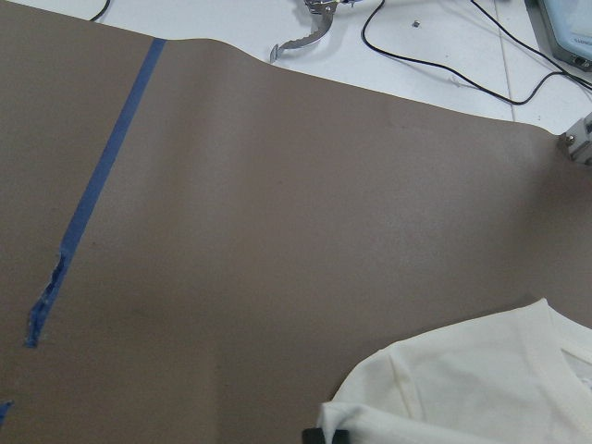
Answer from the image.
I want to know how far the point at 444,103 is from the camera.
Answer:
54.5 centimeters
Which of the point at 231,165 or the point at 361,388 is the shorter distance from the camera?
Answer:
the point at 361,388
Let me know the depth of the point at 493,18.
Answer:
65.9 centimeters
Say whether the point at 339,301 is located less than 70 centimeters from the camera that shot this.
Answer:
yes
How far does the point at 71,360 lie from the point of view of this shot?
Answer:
23.4 centimeters
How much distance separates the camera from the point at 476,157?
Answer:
36.2 centimeters
